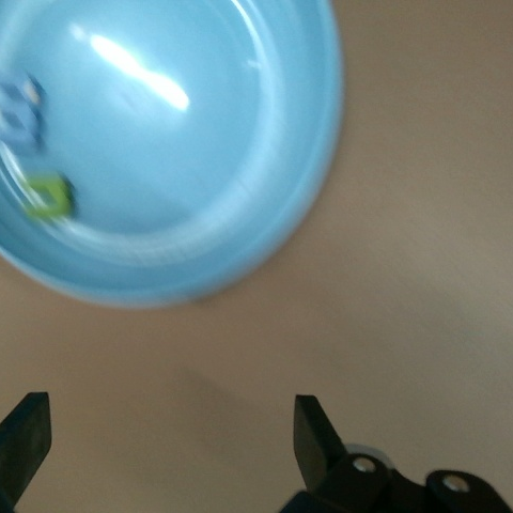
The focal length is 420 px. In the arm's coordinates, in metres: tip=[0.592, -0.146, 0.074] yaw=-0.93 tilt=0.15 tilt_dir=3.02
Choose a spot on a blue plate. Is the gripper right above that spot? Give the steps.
Blue plate: at (173, 159)
Going straight down, the gripper lands at: (194, 341)
Error right in the picture ≈ -0.007 m
Error up in the picture ≈ 0.103 m
Picture right, in the arm's axes = (cos(yaw), sin(yaw)) = (cos(-0.93), sin(-0.93)) = (0.598, -0.802)
Picture up, in the arm's axes = (-sin(yaw), cos(yaw)) = (0.802, 0.598)
Move = error right × picture right + error up × picture up = -0.007 × (0.598, -0.802) + 0.103 × (0.802, 0.598) = (0.078, 0.067) m
Goal = tip + move = (0.592, -0.146) + (0.078, 0.067) = (0.670, -0.079) m
Distance to move = √(0.078² + 0.067²) = 0.103 m
Lined up (within 0.02 m)? 0.103 ≥ 0.02, so no
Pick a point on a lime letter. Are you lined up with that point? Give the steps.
Lime letter: at (48, 198)
Going straight down, the gripper lands at: (194, 341)
Error right in the picture ≈ -0.074 m
Error up in the picture ≈ 0.084 m
Picture right, in the arm's axes = (cos(yaw), sin(yaw)) = (cos(-0.93), sin(-0.93)) = (0.598, -0.802)
Picture up, in the arm's axes = (-sin(yaw), cos(yaw)) = (0.802, 0.598)
Move = error right × picture right + error up × picture up = -0.074 × (0.598, -0.802) + 0.084 × (0.802, 0.598) = (0.023, 0.110) m
Goal = tip + move = (0.592, -0.146) + (0.023, 0.110) = (0.615, -0.036) m
Distance to move = √(0.023² + 0.110²) = 0.112 m
Lined up (within 0.02 m)? 0.112 ≥ 0.02, so no
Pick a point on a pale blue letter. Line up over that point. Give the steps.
Pale blue letter: at (19, 107)
Going straight down, the gripper lands at: (194, 341)
Error right in the picture ≈ -0.085 m
Error up in the picture ≈ 0.131 m
Picture right, in the arm's axes = (cos(yaw), sin(yaw)) = (cos(-0.93), sin(-0.93)) = (0.598, -0.802)
Picture up, in the arm's axes = (-sin(yaw), cos(yaw)) = (0.802, 0.598)
Move = error right × picture right + error up × picture up = -0.085 × (0.598, -0.802) + 0.131 × (0.802, 0.598) = (0.054, 0.147) m
Goal = tip + move = (0.592, -0.146) + (0.054, 0.147) = (0.646, 0.001) m
Distance to move = √(0.054² + 0.147²) = 0.157 m
Lined up already (within 0.02 m)? 0.157 ≥ 0.02, so no
